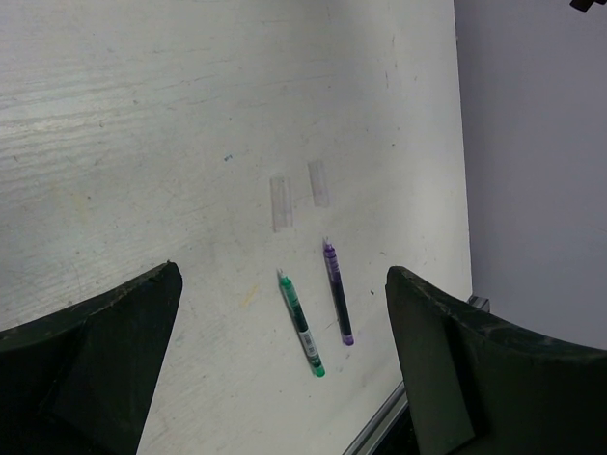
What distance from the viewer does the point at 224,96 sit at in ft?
0.865

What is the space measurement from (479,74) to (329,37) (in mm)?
317

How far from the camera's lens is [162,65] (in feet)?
0.754

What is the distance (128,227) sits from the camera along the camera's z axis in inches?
8.79

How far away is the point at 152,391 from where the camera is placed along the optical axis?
12.4cm

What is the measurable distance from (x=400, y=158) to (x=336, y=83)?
13.4cm

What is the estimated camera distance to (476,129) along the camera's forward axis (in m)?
0.579

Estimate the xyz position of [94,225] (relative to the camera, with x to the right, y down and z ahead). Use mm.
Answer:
(-118, -1, 209)

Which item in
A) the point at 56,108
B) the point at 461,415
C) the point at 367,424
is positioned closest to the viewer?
the point at 461,415

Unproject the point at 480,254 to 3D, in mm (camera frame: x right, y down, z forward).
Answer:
(304, 47, 657)

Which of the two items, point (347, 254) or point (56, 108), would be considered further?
point (347, 254)

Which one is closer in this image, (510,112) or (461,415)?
(461,415)

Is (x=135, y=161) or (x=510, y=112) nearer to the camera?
(x=135, y=161)

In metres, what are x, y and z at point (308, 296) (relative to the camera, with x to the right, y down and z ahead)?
(0.004, 0.063, 0.346)

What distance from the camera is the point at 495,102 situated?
55.0 centimetres

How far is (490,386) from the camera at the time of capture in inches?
2.73

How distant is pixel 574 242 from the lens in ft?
1.826

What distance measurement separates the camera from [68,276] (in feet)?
0.662

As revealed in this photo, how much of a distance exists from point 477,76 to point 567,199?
21.7cm

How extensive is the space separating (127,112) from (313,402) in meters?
0.301

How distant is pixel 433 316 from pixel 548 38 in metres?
0.543

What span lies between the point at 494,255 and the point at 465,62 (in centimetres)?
31.3

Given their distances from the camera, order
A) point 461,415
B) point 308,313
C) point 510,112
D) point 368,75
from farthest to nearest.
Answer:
point 510,112 → point 368,75 → point 308,313 → point 461,415
